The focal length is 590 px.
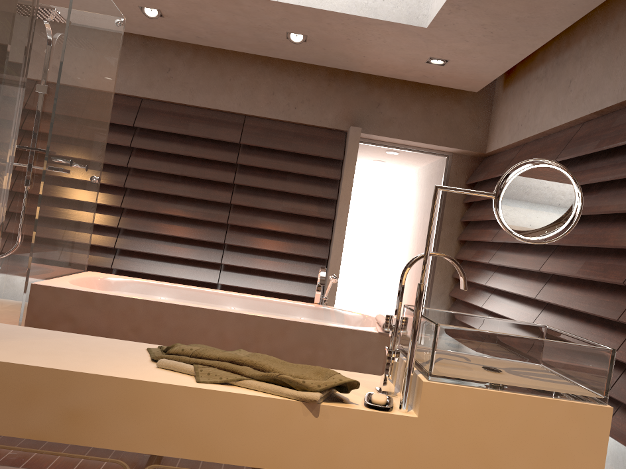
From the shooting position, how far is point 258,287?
5498 mm

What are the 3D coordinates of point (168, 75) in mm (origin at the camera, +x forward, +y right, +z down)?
(5509, -1349, -1486)

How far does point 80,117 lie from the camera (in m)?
3.39

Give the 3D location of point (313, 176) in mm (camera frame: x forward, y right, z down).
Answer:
(5614, 10, -554)

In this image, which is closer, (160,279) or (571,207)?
(571,207)

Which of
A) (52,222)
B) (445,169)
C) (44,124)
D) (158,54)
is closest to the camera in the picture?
(52,222)

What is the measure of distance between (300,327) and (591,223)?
187cm

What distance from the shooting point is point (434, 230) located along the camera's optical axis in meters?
5.94

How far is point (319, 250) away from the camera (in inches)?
219

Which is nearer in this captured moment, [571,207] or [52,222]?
[571,207]

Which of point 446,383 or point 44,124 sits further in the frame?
point 44,124

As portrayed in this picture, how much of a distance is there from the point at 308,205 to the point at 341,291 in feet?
3.19

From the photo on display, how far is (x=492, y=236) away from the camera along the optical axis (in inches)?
196

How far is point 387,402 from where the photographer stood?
1315mm

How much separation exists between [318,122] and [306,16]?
1483 millimetres

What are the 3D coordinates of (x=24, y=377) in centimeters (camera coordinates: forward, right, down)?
(121, -59, 29)

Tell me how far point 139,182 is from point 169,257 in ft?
2.45

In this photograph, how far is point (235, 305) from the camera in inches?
152

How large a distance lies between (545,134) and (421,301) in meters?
3.68

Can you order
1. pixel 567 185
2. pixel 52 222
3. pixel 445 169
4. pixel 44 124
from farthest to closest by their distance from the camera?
1. pixel 445 169
2. pixel 44 124
3. pixel 52 222
4. pixel 567 185

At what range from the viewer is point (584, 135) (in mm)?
3781

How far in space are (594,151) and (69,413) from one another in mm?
3255

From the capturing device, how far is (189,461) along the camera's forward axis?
128 cm
